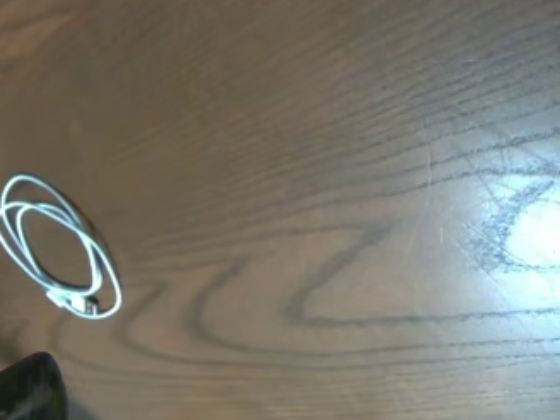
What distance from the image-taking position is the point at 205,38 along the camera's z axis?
0.965ft

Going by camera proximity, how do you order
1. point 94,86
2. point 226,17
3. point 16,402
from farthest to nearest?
1. point 94,86
2. point 226,17
3. point 16,402

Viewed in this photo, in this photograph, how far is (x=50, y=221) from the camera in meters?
0.45

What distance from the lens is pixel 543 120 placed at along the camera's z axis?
22.4 cm

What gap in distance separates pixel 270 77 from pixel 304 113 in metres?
0.03

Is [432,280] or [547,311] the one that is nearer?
[547,311]

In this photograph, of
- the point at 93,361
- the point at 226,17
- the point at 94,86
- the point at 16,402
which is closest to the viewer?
the point at 16,402

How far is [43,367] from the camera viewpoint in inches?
3.73

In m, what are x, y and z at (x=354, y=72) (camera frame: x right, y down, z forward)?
(0.036, -0.065, 0.259)

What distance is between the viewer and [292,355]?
14.93 inches

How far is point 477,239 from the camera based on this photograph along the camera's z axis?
26.6cm

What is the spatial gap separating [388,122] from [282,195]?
8.2cm

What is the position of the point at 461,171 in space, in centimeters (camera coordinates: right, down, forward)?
(8.6, -1.8, 25.4)

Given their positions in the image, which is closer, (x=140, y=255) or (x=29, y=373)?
(x=29, y=373)

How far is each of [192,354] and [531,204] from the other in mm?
291

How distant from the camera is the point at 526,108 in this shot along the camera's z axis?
0.23 m

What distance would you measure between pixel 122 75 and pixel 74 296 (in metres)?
0.22

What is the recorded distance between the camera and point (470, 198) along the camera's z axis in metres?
0.26

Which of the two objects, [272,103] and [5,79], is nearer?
[272,103]

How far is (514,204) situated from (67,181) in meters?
0.31

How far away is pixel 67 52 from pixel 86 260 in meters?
0.17

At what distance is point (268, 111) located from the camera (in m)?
0.29

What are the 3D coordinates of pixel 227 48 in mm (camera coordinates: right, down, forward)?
(-26, -84, 290)
